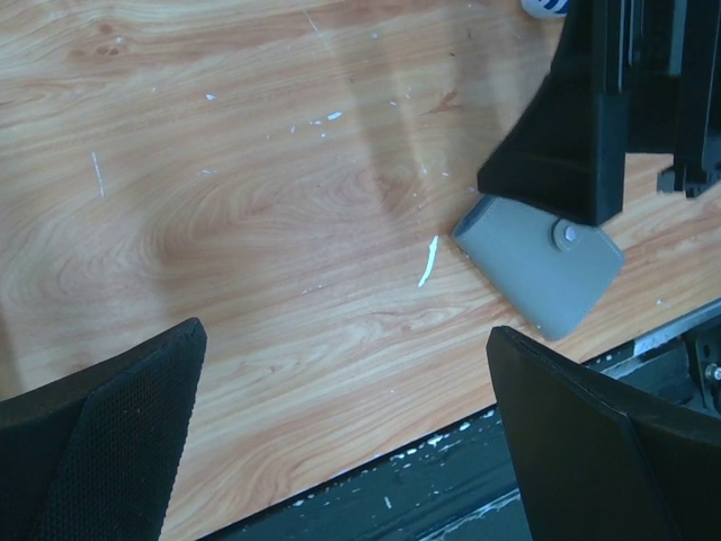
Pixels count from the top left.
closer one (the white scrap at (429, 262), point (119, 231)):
point (119, 231)
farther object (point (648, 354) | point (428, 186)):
point (648, 354)
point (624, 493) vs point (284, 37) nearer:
point (624, 493)
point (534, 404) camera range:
4.5 inches
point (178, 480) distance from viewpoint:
10.7 inches
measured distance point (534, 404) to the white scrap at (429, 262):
8.0 inches
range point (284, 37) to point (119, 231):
5.5 inches
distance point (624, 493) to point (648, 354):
14.1 inches
